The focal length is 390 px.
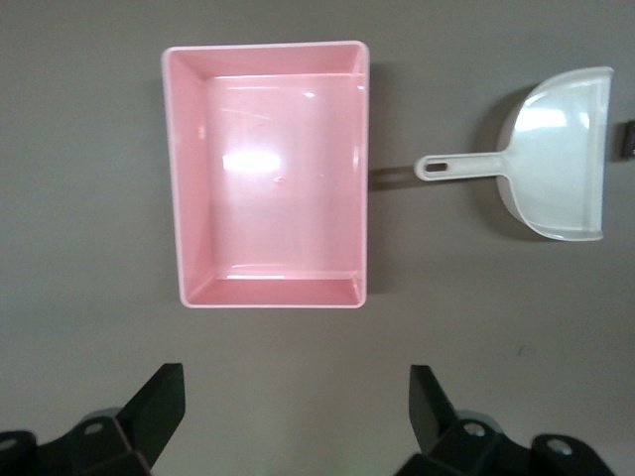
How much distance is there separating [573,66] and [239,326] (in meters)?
0.620

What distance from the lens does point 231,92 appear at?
55.4 cm

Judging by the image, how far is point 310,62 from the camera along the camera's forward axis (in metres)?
0.504

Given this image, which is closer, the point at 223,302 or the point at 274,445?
the point at 223,302

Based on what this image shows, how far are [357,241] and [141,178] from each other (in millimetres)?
340

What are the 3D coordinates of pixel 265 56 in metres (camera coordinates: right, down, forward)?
(-0.069, -0.235, 0.481)

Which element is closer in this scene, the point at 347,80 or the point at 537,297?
the point at 347,80

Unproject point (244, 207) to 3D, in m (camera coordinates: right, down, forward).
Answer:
(-0.115, -0.052, 0.580)

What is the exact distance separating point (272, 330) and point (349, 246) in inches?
7.17

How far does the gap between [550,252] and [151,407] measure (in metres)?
0.604

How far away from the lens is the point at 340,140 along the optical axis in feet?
1.833

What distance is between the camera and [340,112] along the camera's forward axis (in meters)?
0.552

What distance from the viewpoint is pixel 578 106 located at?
1.754 feet

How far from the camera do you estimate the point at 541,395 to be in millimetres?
611

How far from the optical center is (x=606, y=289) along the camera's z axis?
0.580 meters

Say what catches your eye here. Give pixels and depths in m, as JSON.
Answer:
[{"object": "pink bin", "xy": [267, 178], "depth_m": 0.572}, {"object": "beige dustpan", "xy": [560, 154], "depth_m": 0.546}]

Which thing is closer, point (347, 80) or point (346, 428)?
point (347, 80)

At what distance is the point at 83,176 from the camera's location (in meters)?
0.582
